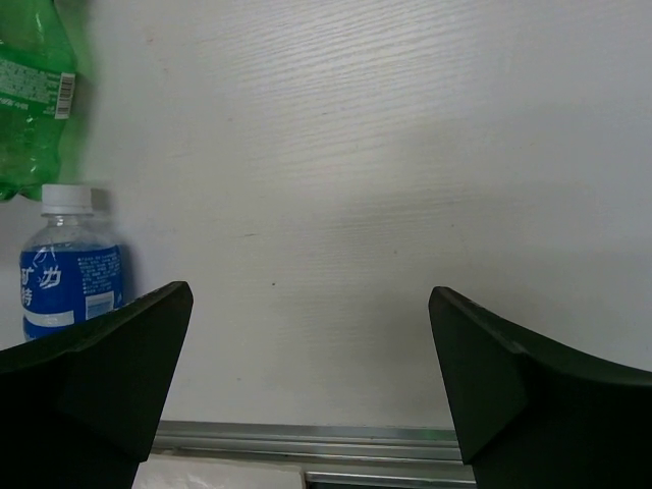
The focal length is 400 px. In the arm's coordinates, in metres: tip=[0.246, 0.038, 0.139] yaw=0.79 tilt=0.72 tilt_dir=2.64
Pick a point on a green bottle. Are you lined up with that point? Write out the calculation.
Green bottle: at (37, 55)
Spot straight below the gripper: (362, 239)
Offset right in the image: about -0.202 m
Offset up in the image: about 0.115 m
Image right, in the arm's axes = (cos(yaw), sin(yaw)) = (cos(0.79), sin(0.79)) = (0.704, 0.710)
Image up, in the arm's axes = (-sin(yaw), cos(yaw)) = (-0.710, 0.704)
Move = offset right * image right + offset up * image up = -0.202 * (0.704, 0.710) + 0.115 * (-0.710, 0.704) = (-0.224, -0.062) m
Target = tip + move = (0.246, 0.038) + (-0.224, -0.062) = (0.022, -0.024) m
Length of the move = sqrt((-0.224)^2 + (-0.062)^2) = 0.232 m
Lined up (within 0.02 m)? 0.232 >= 0.02, so no
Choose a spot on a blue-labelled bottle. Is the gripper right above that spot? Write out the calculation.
Blue-labelled bottle: at (71, 265)
Spot straight below the gripper: (362, 239)
Offset right in the image: about -0.192 m
Offset up in the image: about -0.020 m
Image right, in the arm's axes = (cos(yaw), sin(yaw)) = (cos(0.79), sin(0.79)) = (0.704, 0.710)
Image up, in the arm's axes = (-sin(yaw), cos(yaw)) = (-0.710, 0.704)
Move = offset right * image right + offset up * image up = -0.192 * (0.704, 0.710) + (-0.020) * (-0.710, 0.704) = (-0.121, -0.150) m
Target = tip + move = (0.246, 0.038) + (-0.121, -0.150) = (0.125, -0.112) m
Length of the move = sqrt((-0.121)^2 + (-0.150)^2) = 0.193 m
Lined up (within 0.02 m)? 0.193 >= 0.02, so no
